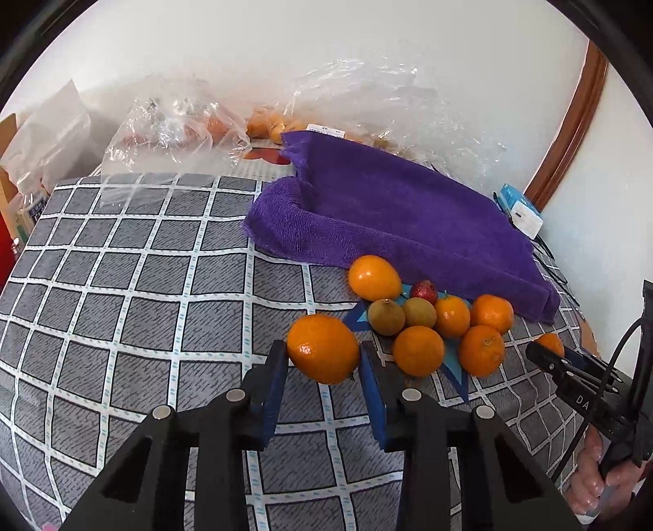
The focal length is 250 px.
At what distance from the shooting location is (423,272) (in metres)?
0.19

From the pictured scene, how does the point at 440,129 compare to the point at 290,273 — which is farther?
the point at 440,129

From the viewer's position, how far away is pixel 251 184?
226 millimetres

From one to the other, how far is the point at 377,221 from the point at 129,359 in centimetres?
24.0

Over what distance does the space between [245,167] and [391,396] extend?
0.28m

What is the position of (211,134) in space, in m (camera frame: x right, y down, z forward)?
(-0.125, -0.167, 0.226)

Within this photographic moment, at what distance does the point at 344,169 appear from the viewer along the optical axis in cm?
29.7

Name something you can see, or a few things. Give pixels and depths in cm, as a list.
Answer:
- mandarin (323,347): 10.4 cm
- purple towel (388,213): 26.2 cm
- checked bed cover (143,286): 13.7 cm

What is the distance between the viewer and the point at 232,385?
4.63 inches

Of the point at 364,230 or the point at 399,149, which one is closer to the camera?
the point at 364,230

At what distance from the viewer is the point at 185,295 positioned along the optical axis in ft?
0.47

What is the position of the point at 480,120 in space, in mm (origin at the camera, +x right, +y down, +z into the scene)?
(344, -356, 381)

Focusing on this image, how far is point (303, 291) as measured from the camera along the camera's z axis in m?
0.17

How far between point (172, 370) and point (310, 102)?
1.278 ft

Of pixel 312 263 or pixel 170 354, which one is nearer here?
pixel 170 354

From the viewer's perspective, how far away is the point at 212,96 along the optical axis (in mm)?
248

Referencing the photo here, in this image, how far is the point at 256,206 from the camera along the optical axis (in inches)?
7.16

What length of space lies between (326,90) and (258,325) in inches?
14.61
